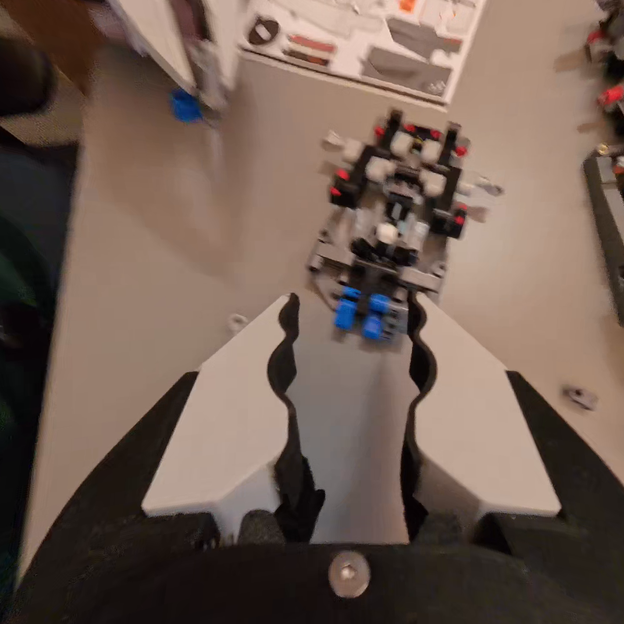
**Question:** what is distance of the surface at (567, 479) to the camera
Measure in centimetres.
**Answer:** 5.9

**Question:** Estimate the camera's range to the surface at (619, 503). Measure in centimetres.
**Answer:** 5.4

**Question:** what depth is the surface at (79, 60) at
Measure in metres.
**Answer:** 0.599

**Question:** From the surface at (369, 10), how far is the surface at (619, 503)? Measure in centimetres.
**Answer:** 29.9

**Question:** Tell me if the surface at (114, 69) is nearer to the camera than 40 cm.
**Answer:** yes

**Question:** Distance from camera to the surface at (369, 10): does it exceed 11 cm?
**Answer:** yes

